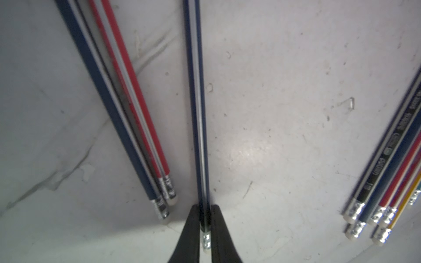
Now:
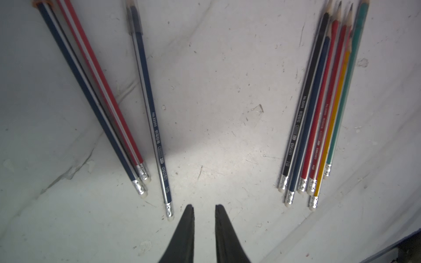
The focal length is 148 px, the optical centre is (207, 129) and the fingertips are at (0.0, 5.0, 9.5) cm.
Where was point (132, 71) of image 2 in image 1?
[165, 16]
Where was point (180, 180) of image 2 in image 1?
[219, 199]
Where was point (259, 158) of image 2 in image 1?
[329, 175]
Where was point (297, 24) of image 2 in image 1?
out of view
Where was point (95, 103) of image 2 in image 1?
[97, 67]
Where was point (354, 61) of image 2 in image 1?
out of view
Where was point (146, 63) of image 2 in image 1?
out of view
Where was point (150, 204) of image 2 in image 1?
[172, 229]
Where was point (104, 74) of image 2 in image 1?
[116, 15]
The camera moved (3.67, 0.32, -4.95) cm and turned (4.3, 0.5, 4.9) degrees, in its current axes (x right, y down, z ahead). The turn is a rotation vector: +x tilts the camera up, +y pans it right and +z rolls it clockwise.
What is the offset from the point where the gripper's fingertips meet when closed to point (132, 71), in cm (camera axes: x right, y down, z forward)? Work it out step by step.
Match in image 1: (165, 16)
Lens distortion: small
Corrected for the turn = (165, 16) rotated by (-4.3, -0.5, -4.9) degrees = (157, 36)
Shift in y = 36 - 71 = -35 px
Pixels from centre = 36 - 129 = -93 px
Depth = (focal length * move down - pixels from centre * move ahead) / shift = (148 * 0.32 - (-93) * (-4.95)) / (-35) = (47.36 - 460.35) / (-35) = -412.99 / (-35) = 11.8 cm
Right of the camera ≈ -6.0 cm
Down from the camera ≈ -4.3 cm
From the fingertips = (right, down, depth) - fingertips = (-6.0, -4.3, 11.8) - (0.0, 5.0, 9.5) = (-6.0, -9.3, 2.3) cm
Would the fingertips close on that exact spot? no
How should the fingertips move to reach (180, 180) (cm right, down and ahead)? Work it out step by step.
Match in image 1: (219, 199)
Lens distortion: small
Corrected for the turn = (219, 199) rotated by (-4.3, -0.5, -4.9) degrees = (225, 212)
Shift in x = 225 - 180 = 45 px
Pixels from centre = 225 - 207 = 18 px
Depth = (focal length * move right - pixels from centre * move ahead) / shift = (148 * 3.67 - 18 * (-4.95)) / 45 = (543.16 - (-89.1)) / 45 = 632.26 / 45 = 14.1 cm
Right of the camera ≈ -2.5 cm
Down from the camera ≈ 4.5 cm
From the fingertips = (right, down, depth) - fingertips = (-2.5, 4.5, 14.1) - (0.0, 5.0, 9.5) = (-2.5, -0.5, 4.6) cm
Would the fingertips close on that exact spot? no
